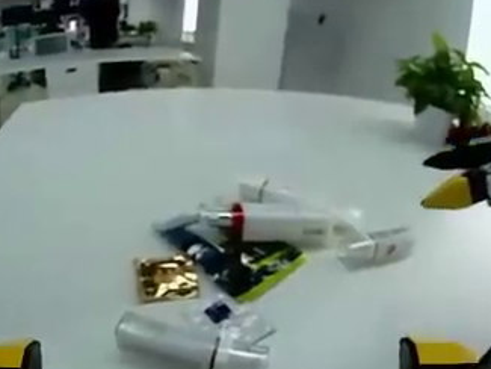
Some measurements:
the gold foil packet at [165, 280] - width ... 61 millimeters
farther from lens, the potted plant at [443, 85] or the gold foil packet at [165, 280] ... the potted plant
